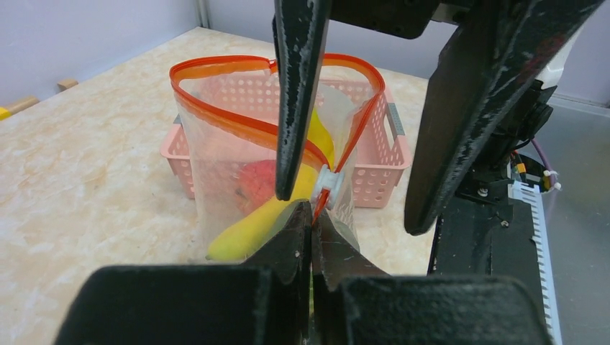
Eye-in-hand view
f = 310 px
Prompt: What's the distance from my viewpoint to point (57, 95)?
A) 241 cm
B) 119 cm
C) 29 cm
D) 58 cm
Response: D) 58 cm

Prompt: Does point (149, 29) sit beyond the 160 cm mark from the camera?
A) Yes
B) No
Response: B) No

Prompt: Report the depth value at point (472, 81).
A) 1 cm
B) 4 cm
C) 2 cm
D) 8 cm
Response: D) 8 cm

